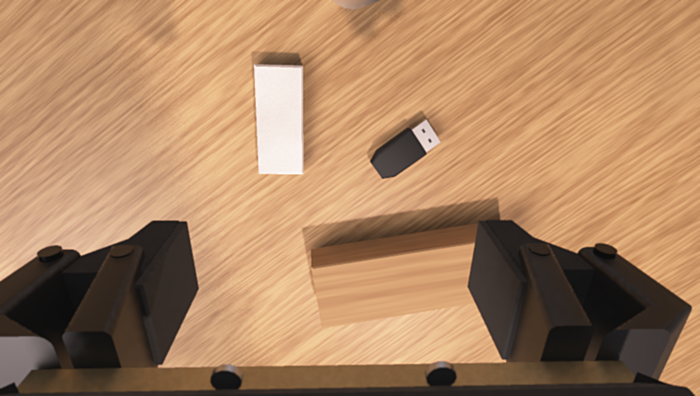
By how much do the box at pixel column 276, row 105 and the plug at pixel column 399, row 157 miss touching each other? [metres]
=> about 0.034 meters
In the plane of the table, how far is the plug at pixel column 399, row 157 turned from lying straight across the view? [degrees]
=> about 35°
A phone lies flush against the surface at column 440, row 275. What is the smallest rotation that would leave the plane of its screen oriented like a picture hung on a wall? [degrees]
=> about 90°
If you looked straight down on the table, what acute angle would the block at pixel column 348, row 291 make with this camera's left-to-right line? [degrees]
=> about 7°
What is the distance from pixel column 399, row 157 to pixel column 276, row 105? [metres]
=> about 0.065 meters
